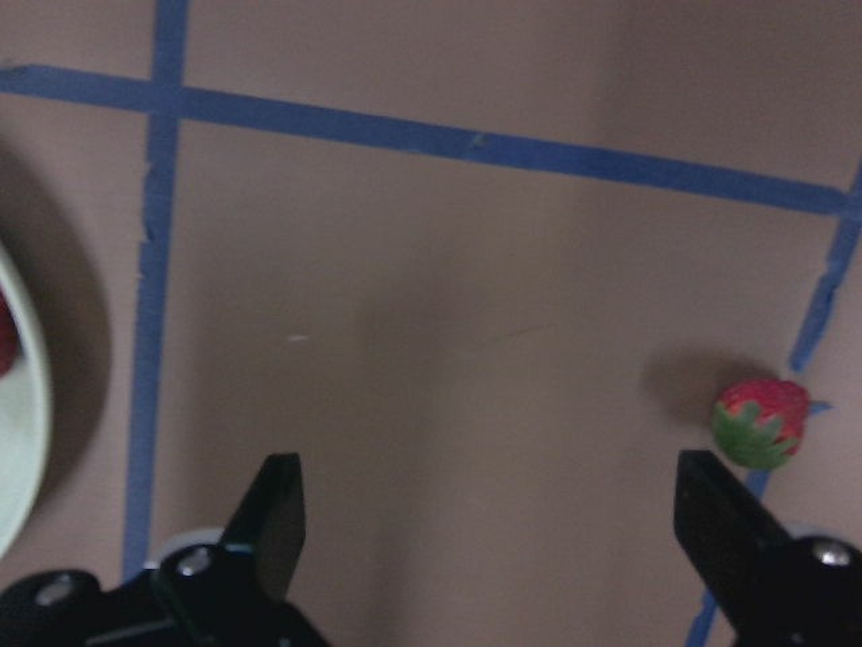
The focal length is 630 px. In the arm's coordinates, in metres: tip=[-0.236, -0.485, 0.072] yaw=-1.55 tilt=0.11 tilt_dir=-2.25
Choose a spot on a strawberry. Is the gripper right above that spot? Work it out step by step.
Strawberry: pixel (758, 417)
Spot straight below the gripper: (461, 372)
Gap right in the image: about 0.101 m
Gap up in the image: about -0.013 m
Image right, in the arm's axes = (cos(yaw), sin(yaw)) = (cos(-1.55), sin(-1.55)) = (0.021, -1.000)
Image up, in the arm's axes = (-sin(yaw), cos(yaw)) = (1.000, 0.021)
Move = gap right * image right + gap up * image up = 0.101 * (0.021, -1.000) + (-0.013) * (1.000, 0.021) = (-0.011, -0.101) m
Goal = tip + move = (-0.236, -0.485) + (-0.011, -0.101) = (-0.247, -0.586) m
Length of the move = sqrt((-0.011)^2 + (-0.101)^2) = 0.102 m
Lined up (within 0.02 m)? 0.102 >= 0.02, so no
